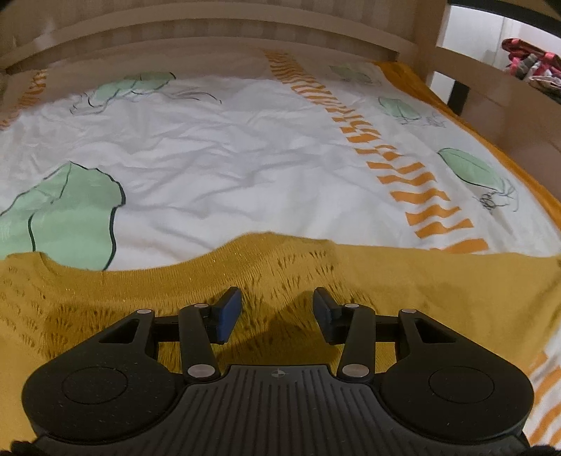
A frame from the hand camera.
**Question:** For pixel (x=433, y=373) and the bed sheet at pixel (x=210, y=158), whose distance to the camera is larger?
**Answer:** The bed sheet at pixel (x=210, y=158).

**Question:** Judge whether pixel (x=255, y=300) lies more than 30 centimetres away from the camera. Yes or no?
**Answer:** No.

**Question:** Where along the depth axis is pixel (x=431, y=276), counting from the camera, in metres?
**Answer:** About 0.179 metres.

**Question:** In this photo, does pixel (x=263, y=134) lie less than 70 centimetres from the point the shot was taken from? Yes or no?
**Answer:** Yes.

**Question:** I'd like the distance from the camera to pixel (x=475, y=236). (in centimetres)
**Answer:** About 23.2 centimetres.

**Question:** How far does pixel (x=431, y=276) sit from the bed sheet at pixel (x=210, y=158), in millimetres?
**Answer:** About 242 millimetres.

